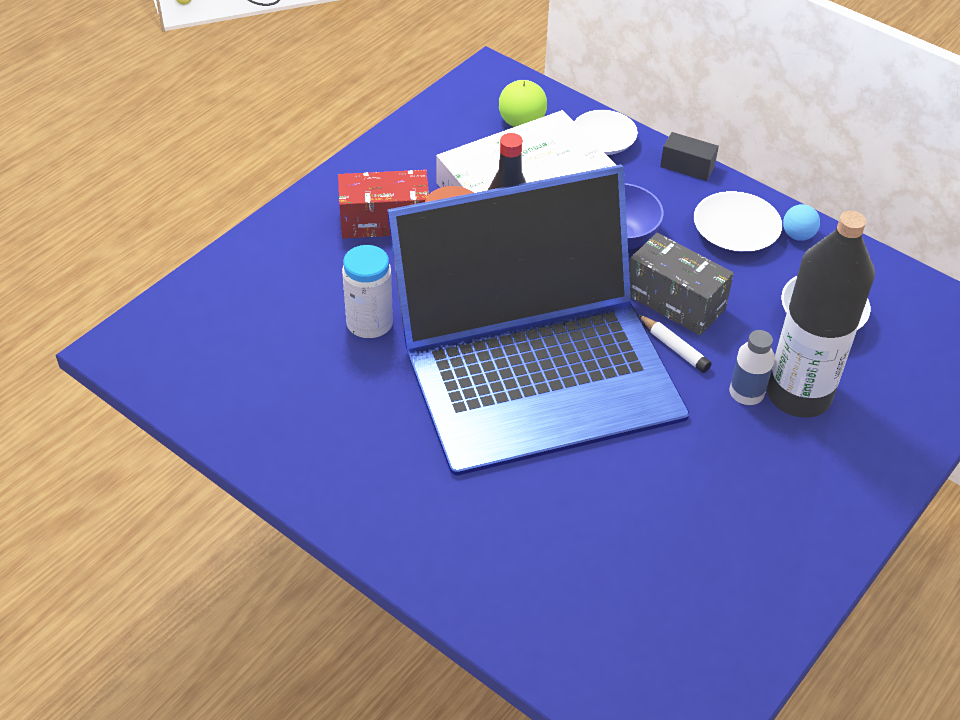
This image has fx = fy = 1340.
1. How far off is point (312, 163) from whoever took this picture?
approx. 3.02 m
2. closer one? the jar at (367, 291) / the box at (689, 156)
the jar
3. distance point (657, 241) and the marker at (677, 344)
approx. 0.15 m
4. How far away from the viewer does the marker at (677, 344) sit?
approx. 1.82 m
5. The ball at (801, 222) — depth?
approx. 1.94 m
